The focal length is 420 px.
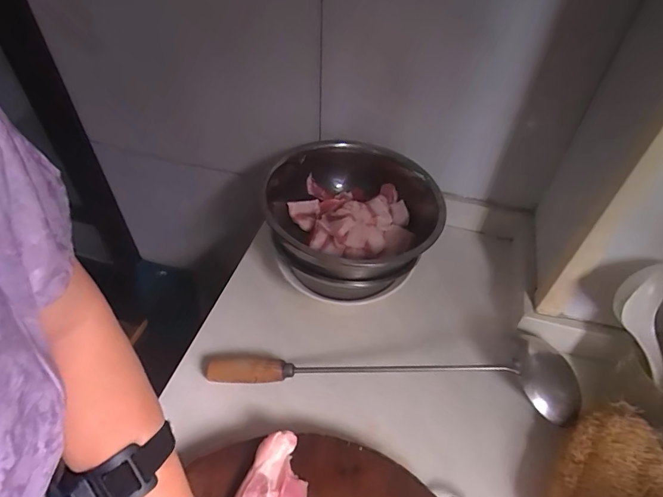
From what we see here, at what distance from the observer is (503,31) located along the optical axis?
693 millimetres

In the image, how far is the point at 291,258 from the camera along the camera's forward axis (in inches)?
19.24

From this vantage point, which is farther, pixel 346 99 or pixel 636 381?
pixel 346 99

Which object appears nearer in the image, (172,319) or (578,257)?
(578,257)

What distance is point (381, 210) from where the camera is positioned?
0.560 m

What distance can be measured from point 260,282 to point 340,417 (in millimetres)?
218

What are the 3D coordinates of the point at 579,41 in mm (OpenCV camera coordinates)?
(421, -351, 708)

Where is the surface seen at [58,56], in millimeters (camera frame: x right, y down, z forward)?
(-447, -314, 684)

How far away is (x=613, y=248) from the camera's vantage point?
1.421ft

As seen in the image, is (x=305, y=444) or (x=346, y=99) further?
(x=346, y=99)

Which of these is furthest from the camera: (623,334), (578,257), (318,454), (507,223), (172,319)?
(172,319)

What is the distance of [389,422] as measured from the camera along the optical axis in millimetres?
462

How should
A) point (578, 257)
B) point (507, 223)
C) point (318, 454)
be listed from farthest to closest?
point (507, 223) → point (578, 257) → point (318, 454)

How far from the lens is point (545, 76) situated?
0.844 metres

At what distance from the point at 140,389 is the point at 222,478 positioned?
0.132 m

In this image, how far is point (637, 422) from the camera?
1.361 ft

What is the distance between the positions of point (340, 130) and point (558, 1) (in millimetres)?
372

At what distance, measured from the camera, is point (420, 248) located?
46.1 cm

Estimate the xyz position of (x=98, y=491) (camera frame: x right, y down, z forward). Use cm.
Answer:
(-16.5, 17.3, 29.6)

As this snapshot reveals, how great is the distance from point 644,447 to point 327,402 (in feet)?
1.018

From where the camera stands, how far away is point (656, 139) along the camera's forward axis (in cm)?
35.0

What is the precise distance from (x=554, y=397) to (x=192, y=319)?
686 millimetres

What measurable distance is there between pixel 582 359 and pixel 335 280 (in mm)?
337
